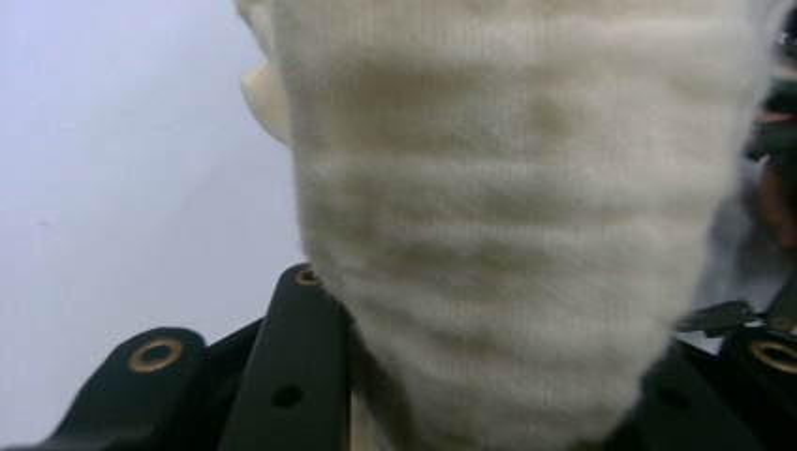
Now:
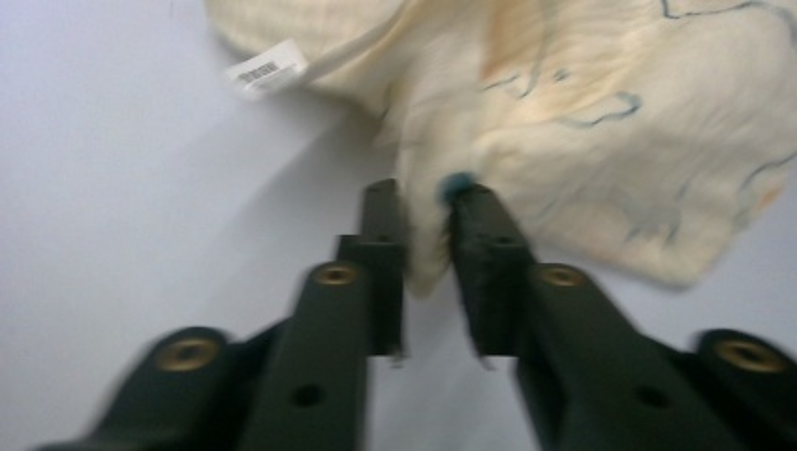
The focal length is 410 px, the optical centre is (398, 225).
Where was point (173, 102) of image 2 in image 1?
[67, 316]
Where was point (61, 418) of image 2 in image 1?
out of view
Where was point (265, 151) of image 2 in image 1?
hidden
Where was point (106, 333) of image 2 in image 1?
out of view
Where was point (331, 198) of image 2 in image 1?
hidden
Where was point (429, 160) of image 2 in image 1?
hidden
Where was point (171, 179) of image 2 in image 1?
hidden
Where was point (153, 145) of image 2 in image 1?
[58, 372]
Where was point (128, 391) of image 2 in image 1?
on the gripper
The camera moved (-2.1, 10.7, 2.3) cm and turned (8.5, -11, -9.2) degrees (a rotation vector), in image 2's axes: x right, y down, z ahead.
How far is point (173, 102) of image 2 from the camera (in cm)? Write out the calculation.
Same point in image 1: (67, 316)
Lens distortion: small
Without the rotation = (67, 316) rotated by (-8.5, 11, 9.2) degrees = (159, 322)
Disparity in y = 322 − 102 = 220 px
Pixels from centre = 322 − 225 = 97 px
Depth = (focal length × move down − pixels from centre × move ahead) / disparity = (410 × 10.7 − 97 × 2.3) / 220 = (4387 − 223.1) / 220 = 4163.9 / 220 = 18.9 cm
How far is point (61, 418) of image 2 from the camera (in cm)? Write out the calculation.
Same point in image 1: out of view, so can't triangulate
Estimated depth ≈ 12.9 cm
